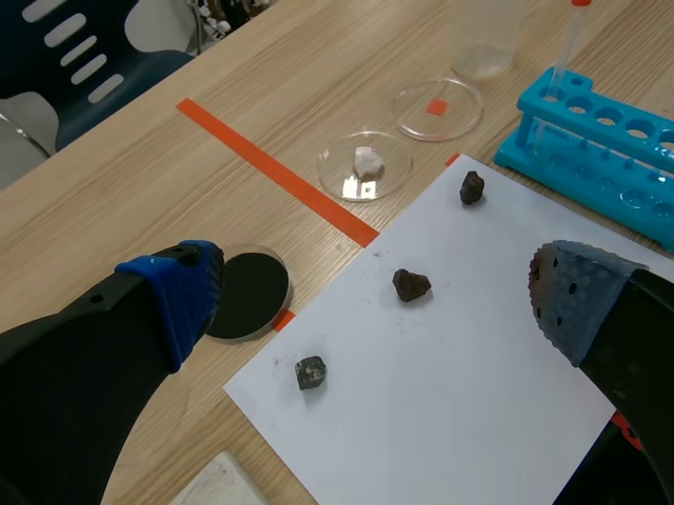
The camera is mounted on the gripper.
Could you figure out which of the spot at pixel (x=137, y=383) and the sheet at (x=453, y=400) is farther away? The sheet at (x=453, y=400)
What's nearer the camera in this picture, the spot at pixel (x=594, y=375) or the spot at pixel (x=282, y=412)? The spot at pixel (x=594, y=375)
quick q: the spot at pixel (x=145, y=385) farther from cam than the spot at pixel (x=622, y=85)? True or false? False
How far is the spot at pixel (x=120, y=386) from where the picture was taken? 7.8 cm
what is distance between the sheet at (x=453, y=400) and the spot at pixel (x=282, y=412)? 11.9 cm
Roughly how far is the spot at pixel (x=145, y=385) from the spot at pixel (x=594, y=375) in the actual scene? 9.8 cm
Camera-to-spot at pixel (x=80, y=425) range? 6.9 cm
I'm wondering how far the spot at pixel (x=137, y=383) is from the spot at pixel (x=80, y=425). 1.5 cm
